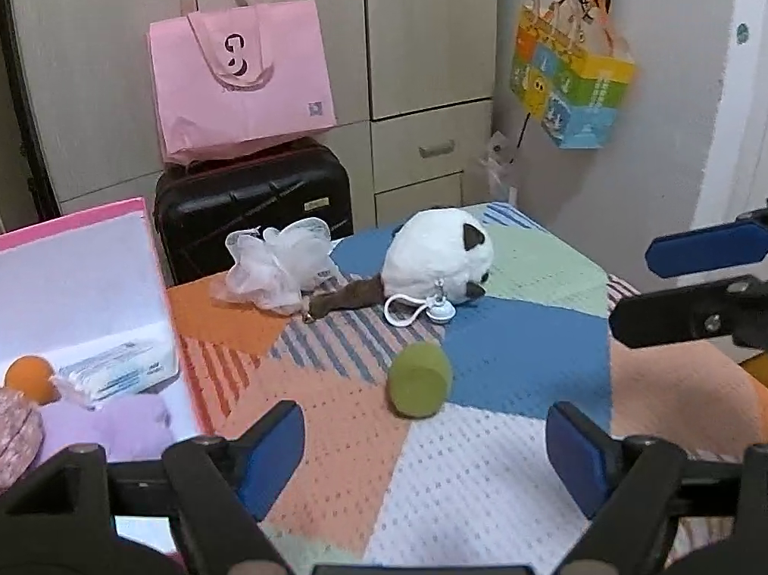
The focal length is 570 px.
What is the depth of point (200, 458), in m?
0.094
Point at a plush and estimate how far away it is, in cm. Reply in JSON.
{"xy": [441, 256], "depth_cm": 40.6}
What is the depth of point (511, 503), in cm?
29.6
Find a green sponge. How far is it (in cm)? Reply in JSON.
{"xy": [419, 380], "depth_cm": 33.9}
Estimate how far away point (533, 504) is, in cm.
29.5
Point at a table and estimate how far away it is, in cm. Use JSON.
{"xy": [452, 517], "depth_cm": 29.0}
